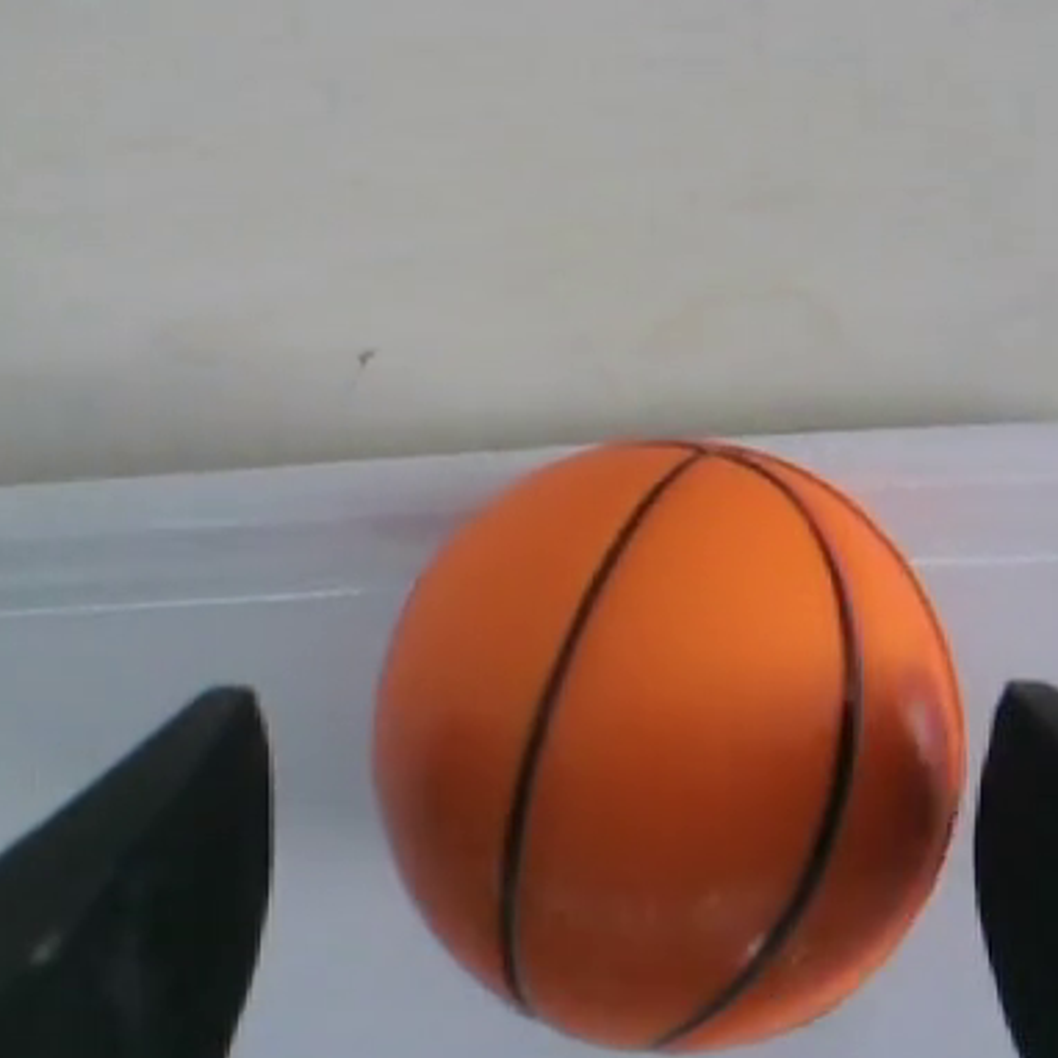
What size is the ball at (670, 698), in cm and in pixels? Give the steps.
Physical span: about 5.3 cm
Edges: (670, 441), (670, 1048)
Span in pixels = 1048 - 441 = 607 px
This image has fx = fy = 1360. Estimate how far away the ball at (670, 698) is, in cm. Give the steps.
Depth = focal length * physical span / span in pixels = 1360 * 5.3 / 607 = 11.9 cm
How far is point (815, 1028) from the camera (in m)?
0.17
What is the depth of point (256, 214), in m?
0.18
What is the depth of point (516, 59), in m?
0.18
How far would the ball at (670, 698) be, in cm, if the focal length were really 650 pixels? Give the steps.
Depth = focal length * physical span / span in pixels = 650 * 5.3 / 607 = 5.7 cm
